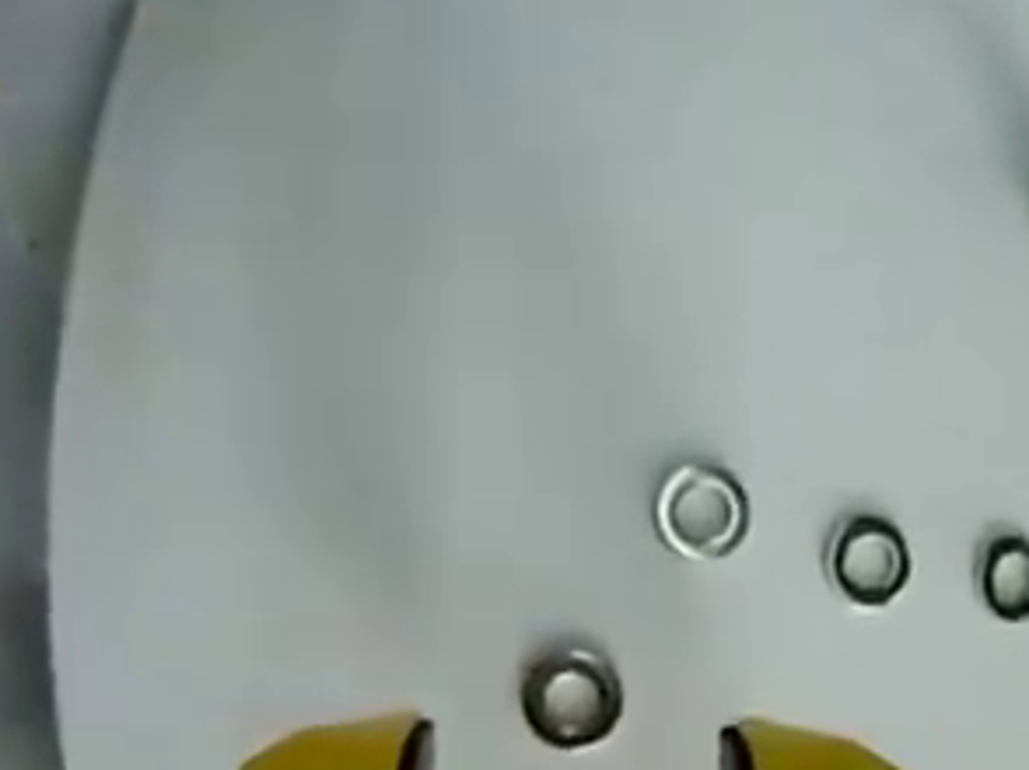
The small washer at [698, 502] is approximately 1.9 cm in width.
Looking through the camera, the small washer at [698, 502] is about 14.8 cm away.
